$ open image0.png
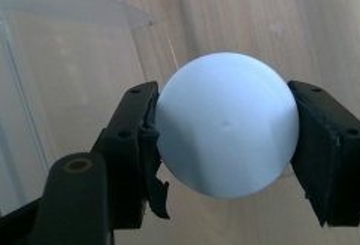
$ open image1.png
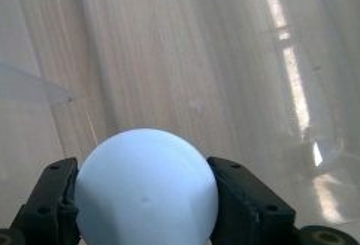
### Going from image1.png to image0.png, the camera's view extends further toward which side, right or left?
Left

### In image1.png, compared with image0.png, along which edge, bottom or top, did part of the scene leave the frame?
Bottom

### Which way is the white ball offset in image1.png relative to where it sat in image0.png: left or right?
Left

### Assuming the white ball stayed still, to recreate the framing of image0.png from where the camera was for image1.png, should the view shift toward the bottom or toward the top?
Toward the bottom

